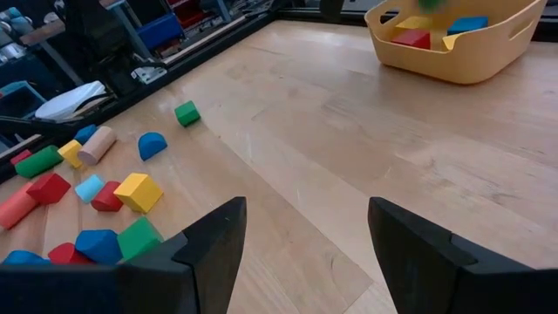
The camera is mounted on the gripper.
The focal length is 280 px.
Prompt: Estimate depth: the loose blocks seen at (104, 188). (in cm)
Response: approx. 32.9 cm

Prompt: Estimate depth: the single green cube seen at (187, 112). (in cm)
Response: approx. 40.6 cm

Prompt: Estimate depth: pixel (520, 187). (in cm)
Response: approx. 18.7 cm

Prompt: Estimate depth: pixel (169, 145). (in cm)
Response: approx. 39.5 cm

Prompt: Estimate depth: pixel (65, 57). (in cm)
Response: approx. 205.4 cm

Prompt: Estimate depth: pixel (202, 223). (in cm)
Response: approx. 8.1 cm

